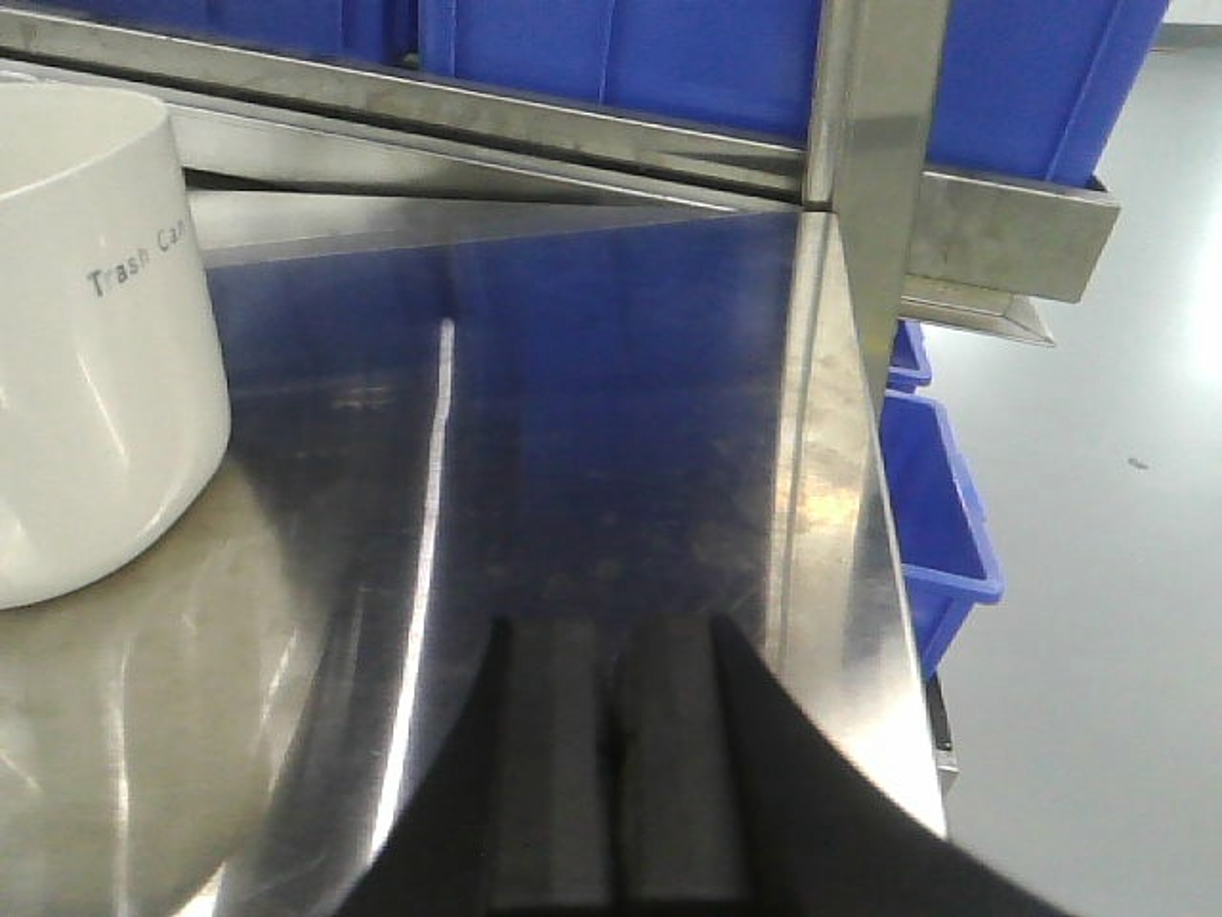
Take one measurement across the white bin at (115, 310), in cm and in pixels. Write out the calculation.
True size ≈ 14.9 cm
Opposite edges: (115, 88), (115, 570)
Size in the image = 570 - 88 = 482 px
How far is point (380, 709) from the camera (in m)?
0.246
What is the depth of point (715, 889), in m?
0.071
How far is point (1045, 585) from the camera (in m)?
1.462
